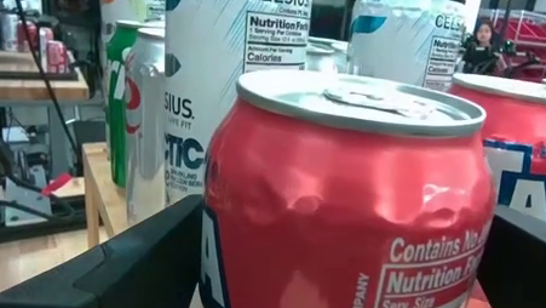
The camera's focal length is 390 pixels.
To swap the tall silver can at x=145, y=78 and the red can at x=350, y=194, which way should someone at the camera slide the tall silver can at x=145, y=78, left or right? Answer in JSON. -> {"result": "right"}
If paper is unrolled rightward across the image from beyond both, which of the tall silver can at x=145, y=78 or the red can at x=350, y=194 vanishes under it first? Answer in JSON. -> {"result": "the tall silver can"}
If this photo were flipped upside down, would the red can at x=350, y=194 appear below the tall silver can at x=145, y=78? Answer in JSON. -> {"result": "no"}
